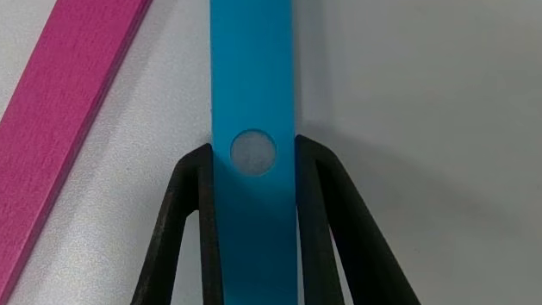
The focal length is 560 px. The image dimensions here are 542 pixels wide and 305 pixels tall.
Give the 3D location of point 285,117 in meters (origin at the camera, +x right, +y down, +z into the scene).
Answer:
(0.003, -0.008, 0.126)

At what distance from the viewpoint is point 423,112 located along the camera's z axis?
136 mm

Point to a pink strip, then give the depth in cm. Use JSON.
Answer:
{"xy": [68, 93], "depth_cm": 12.6}

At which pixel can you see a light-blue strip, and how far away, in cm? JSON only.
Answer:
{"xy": [253, 84], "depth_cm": 12.6}

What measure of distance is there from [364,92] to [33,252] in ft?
0.29

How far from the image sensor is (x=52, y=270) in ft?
0.43

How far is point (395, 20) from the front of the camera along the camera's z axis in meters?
0.14

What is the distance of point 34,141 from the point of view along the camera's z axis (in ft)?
0.41

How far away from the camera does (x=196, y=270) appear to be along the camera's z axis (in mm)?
133

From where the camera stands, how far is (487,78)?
5.41 inches

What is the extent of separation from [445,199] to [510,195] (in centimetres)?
1.5

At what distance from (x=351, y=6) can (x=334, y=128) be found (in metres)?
0.03

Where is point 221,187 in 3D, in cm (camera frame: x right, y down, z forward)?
(-1.1, 0.8, 12.4)

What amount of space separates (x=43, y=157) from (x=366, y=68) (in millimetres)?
78

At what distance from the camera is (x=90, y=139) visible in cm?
13.2

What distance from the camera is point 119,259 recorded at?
0.13 m
